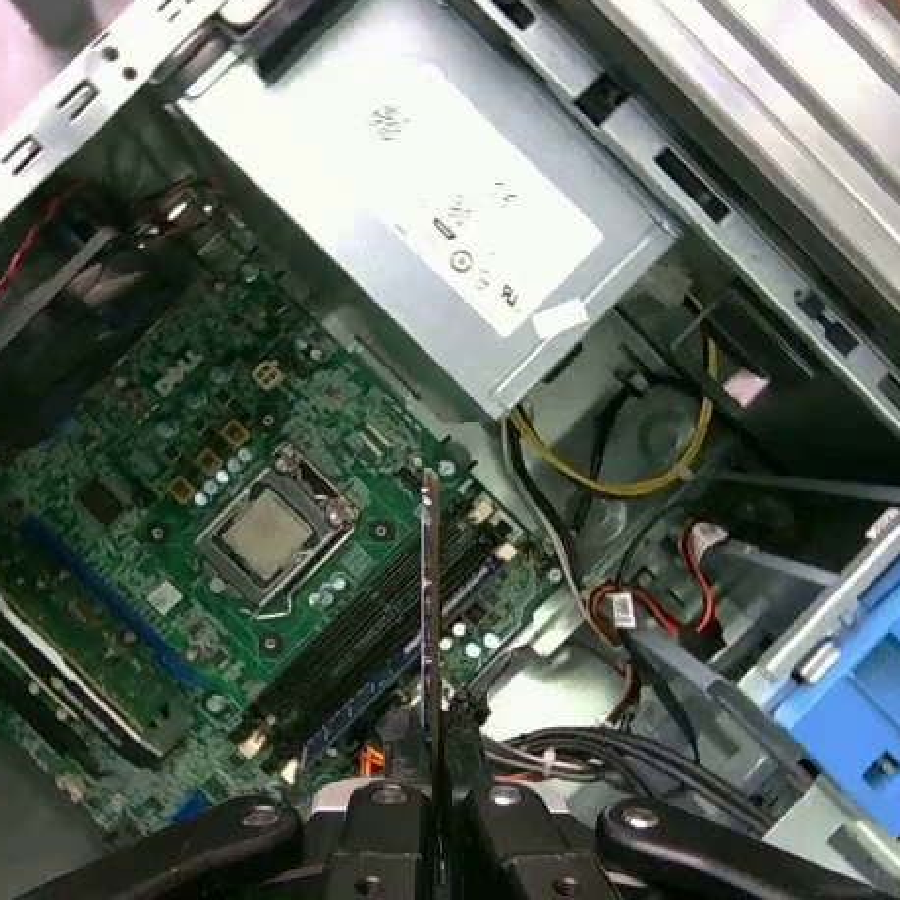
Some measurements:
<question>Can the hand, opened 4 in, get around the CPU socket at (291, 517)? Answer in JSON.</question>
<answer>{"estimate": true}</answer>
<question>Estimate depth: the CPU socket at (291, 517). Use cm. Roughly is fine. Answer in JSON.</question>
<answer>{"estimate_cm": 36}</answer>
